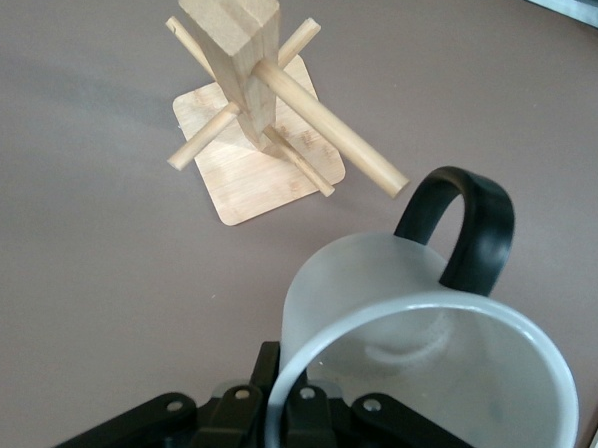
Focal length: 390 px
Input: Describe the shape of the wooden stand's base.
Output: The base is a flat square with rounded corners.
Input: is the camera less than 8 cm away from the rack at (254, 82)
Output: no
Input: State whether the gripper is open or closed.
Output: The gripper looks closed on the rim of the mug, with a finger on either side of its wall.
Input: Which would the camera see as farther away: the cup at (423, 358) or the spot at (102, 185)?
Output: the spot at (102, 185)
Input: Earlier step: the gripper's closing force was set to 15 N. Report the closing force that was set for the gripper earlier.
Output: 15 N
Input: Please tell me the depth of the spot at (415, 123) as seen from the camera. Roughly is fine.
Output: about 48 cm
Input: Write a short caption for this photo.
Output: White mug near a wooden mug rack
